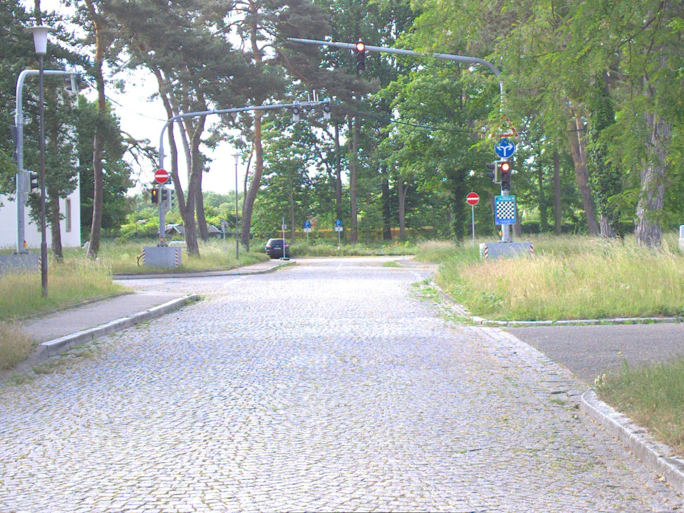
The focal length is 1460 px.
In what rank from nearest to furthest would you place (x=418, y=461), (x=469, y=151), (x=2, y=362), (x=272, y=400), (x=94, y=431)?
(x=418, y=461), (x=94, y=431), (x=272, y=400), (x=2, y=362), (x=469, y=151)

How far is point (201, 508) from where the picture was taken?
8.13 metres

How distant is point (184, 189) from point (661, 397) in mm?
50256

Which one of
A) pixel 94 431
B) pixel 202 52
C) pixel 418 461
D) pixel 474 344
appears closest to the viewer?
pixel 418 461

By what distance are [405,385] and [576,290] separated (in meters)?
14.3

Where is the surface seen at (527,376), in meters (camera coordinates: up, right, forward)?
(-1.30, 2.02, 15.90)

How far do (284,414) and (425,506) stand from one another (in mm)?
4130

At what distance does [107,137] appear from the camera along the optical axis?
60.9 metres

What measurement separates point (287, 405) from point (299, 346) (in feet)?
21.7

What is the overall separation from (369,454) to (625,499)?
2.02m

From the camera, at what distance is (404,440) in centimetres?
1083

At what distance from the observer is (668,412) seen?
10927 millimetres

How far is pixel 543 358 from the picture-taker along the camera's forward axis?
17910mm

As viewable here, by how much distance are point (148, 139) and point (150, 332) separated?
41.9 m

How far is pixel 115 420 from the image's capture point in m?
12.1

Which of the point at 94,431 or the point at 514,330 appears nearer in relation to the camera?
the point at 94,431

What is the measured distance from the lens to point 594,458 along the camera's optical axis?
33.7 ft

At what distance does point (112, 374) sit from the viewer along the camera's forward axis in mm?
16411

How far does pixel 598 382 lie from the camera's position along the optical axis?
15156 mm

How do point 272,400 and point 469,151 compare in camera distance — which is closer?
point 272,400

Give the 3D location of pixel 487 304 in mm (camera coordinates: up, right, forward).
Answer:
(-863, 2645, 26697)

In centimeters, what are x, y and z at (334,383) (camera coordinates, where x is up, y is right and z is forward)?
(-127, -7, 1479)

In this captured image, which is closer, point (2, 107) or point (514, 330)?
point (514, 330)
